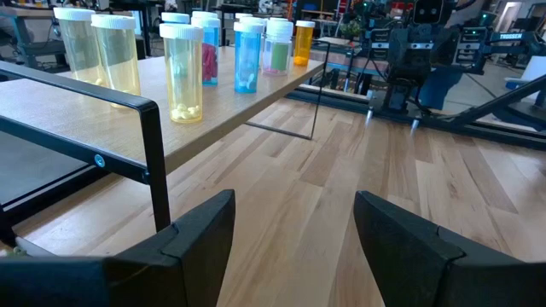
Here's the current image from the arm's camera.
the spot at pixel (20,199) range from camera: 0.298 m
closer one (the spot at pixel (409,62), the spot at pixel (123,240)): the spot at pixel (123,240)
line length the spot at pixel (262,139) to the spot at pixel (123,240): 0.301 m
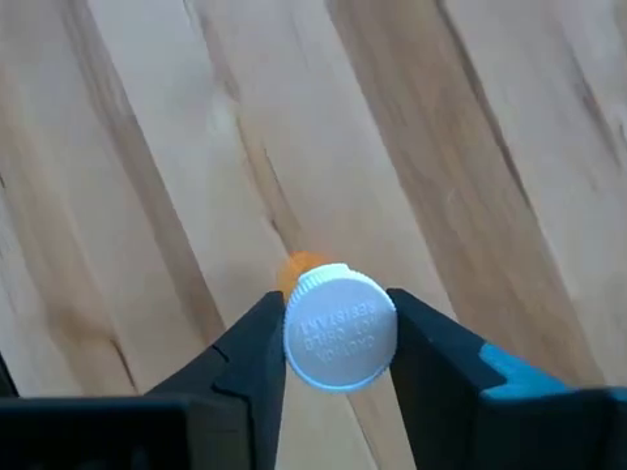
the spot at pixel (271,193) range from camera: 0.171 m
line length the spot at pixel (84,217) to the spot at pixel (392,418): 0.152 m
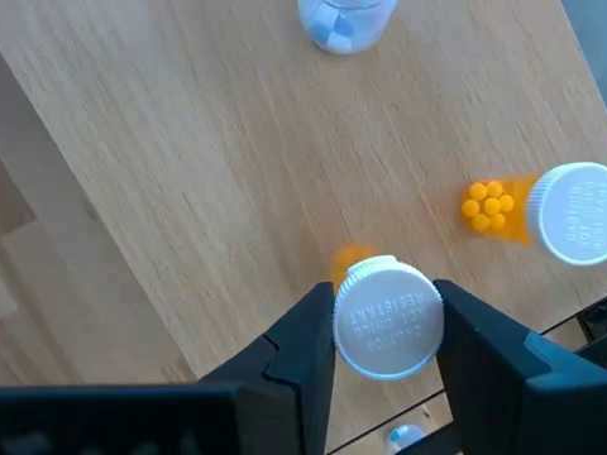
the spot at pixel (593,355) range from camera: 0.128 m
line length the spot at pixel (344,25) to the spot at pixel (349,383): 0.133 m
